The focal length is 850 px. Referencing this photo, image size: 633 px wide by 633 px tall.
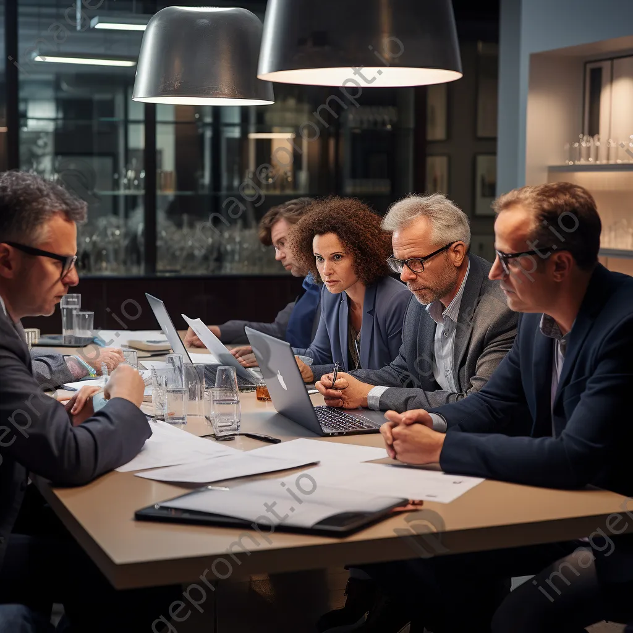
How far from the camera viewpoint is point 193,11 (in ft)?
9.02

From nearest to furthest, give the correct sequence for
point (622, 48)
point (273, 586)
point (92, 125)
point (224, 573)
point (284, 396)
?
point (224, 573) < point (284, 396) < point (273, 586) < point (622, 48) < point (92, 125)

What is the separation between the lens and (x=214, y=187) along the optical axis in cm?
596

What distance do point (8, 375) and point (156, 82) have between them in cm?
144

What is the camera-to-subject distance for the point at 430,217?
263 cm

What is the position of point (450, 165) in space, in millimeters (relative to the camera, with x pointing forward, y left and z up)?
(6613, -1045, 1174)

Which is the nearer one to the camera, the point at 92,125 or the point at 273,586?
the point at 273,586

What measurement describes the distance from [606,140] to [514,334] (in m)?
2.79

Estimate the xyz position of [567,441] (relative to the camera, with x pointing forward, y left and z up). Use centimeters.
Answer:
(161, -47, -24)

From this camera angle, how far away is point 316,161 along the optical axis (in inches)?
239

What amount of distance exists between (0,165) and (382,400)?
391 centimetres

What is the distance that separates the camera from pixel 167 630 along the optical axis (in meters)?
2.15

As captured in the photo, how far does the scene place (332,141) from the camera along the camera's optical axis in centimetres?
605

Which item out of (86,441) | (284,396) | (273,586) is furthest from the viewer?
(273,586)

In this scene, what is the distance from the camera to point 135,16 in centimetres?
548

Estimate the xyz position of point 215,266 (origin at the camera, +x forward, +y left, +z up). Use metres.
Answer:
(5.90, 0.70, 0.34)

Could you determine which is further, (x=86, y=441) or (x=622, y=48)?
(x=622, y=48)

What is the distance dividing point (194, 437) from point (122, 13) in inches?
166

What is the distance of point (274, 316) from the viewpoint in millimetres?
5777

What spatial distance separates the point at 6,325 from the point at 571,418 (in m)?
1.11

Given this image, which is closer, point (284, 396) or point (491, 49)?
point (284, 396)

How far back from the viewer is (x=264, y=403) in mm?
2494

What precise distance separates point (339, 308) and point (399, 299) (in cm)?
37
